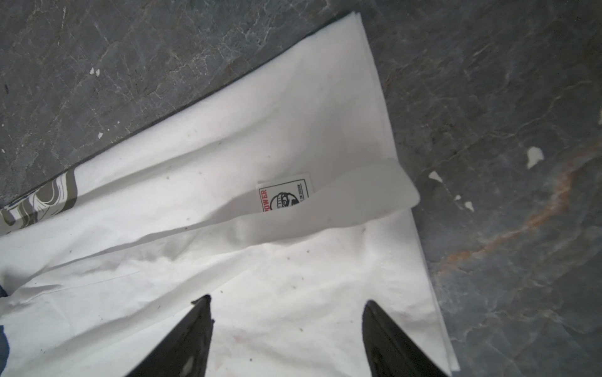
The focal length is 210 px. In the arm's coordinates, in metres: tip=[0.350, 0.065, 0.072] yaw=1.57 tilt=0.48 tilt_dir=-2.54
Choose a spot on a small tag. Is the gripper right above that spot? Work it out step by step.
Small tag: at (283, 194)
Where the gripper would land: (310, 257)
Gap right in the image ≈ -0.020 m
Gap up in the image ≈ 0.042 m
Image right, in the arm's axes = (cos(yaw), sin(yaw)) = (cos(1.57), sin(1.57)) = (0.001, 1.000)
Image up, in the arm's axes = (-sin(yaw), cos(yaw)) = (-1.000, 0.001)
Move = gap right × image right + gap up × image up = -0.020 × (0.001, 1.000) + 0.042 × (-1.000, 0.001) = (-0.042, -0.020) m
New position = tip + move = (0.350, 0.065) + (-0.042, -0.020) = (0.308, 0.045) m
Distance to move = √((-0.042)² + (-0.020)²) = 0.047 m
Lined up (within 0.02 m)? 0.047 ≥ 0.02, so no
